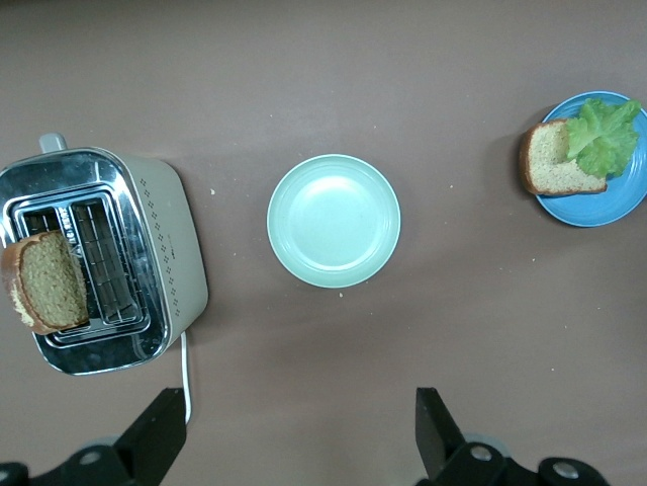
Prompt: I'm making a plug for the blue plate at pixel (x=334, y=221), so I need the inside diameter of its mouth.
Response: 0.184 m

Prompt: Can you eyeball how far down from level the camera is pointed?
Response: 83°

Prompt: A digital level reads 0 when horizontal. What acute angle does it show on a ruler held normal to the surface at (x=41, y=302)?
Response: 9°

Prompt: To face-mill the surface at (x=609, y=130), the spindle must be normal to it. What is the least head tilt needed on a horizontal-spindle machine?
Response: 76°

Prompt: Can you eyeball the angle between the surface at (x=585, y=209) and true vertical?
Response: 80°

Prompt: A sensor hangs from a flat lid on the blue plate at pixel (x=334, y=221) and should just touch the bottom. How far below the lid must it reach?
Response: 0.015 m

